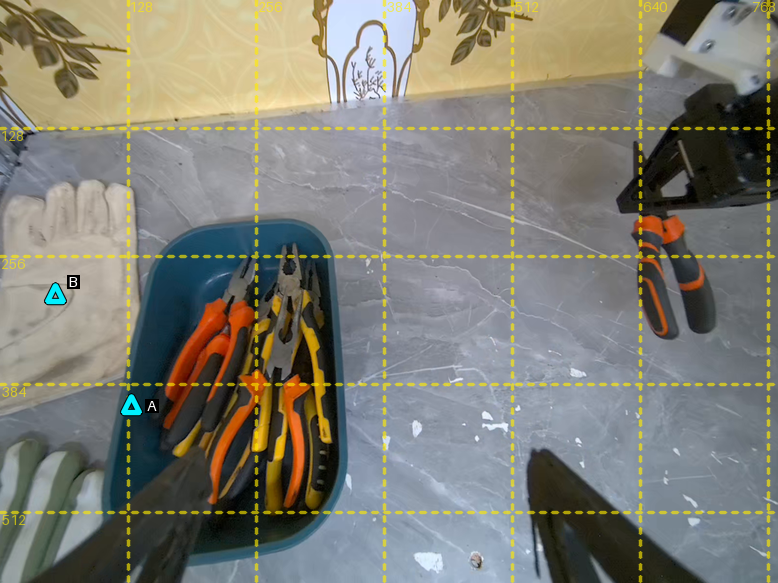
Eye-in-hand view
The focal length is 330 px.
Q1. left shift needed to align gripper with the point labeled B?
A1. yep

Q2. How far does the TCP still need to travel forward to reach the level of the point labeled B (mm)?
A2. around 235 mm

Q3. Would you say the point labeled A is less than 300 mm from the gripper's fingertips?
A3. yep

